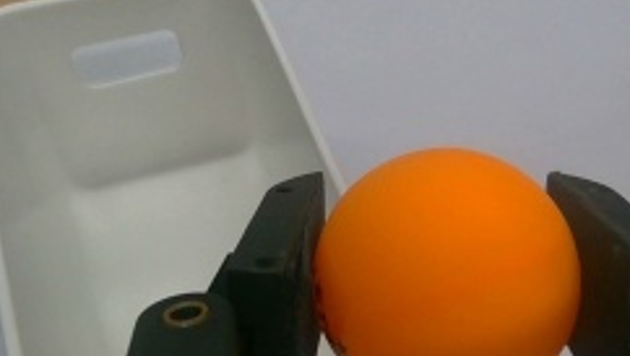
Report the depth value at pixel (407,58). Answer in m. about 0.334 m
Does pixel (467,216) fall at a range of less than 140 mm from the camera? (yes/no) yes
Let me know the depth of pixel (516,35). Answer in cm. about 34.7 cm
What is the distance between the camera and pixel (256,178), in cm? about 27.9 cm
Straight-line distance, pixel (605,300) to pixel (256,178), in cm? about 21.5 cm
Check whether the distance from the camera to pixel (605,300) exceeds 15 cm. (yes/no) no
